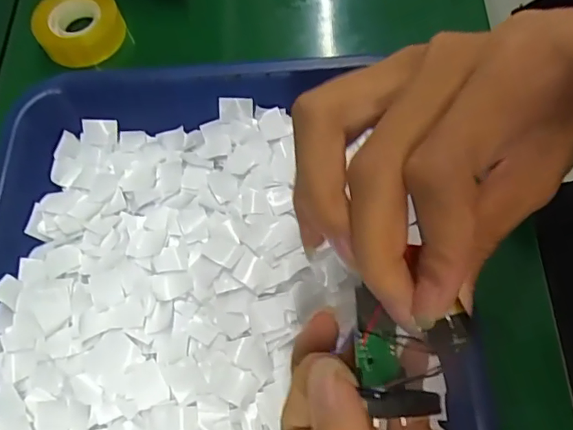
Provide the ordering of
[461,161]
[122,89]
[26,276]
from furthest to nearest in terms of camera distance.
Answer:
[122,89] → [26,276] → [461,161]

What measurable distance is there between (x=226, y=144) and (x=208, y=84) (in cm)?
3.8

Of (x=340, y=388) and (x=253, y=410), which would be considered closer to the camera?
(x=340, y=388)

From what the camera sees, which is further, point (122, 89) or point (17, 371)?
point (122, 89)

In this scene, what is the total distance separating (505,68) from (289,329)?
0.16 metres

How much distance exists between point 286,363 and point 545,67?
0.17 metres

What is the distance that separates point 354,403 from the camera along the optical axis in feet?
0.43

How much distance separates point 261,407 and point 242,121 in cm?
16.6

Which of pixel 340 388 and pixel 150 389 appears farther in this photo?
pixel 150 389

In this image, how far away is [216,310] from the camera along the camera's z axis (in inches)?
9.77

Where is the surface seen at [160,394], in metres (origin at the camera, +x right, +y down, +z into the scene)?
(-0.058, 0.084, 0.237)

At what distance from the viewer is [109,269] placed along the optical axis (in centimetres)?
26.4

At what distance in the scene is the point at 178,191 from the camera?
0.945 feet

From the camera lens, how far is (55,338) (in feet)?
0.82

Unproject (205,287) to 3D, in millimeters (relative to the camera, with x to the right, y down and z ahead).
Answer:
(-40, 36, 250)

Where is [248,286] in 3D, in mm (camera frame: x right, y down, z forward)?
(-19, 35, 249)

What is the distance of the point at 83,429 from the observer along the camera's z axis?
0.786 ft

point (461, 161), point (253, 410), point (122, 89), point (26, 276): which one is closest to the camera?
point (461, 161)

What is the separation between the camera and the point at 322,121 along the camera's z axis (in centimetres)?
15.5

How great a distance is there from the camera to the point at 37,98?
30.6cm

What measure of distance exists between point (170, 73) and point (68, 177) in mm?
87

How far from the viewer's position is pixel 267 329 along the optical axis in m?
0.24
